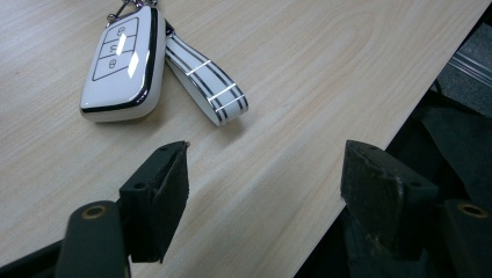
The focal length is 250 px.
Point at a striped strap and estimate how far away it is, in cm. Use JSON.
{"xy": [205, 87], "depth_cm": 12.5}
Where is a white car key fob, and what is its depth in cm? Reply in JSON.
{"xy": [121, 64], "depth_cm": 12.5}
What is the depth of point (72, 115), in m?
0.14
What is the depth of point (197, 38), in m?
0.16
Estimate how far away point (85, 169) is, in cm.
12.3
